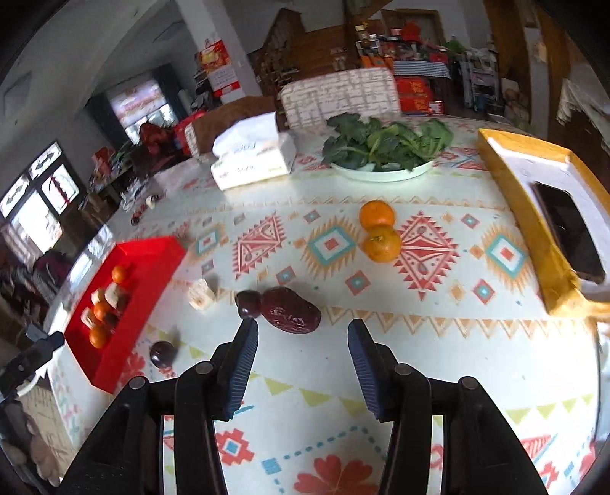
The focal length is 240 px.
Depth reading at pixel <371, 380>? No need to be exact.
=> 0.08 m.
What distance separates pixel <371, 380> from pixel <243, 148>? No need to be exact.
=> My estimate is 0.40 m.
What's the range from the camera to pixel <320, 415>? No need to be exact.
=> Around 0.14 m.
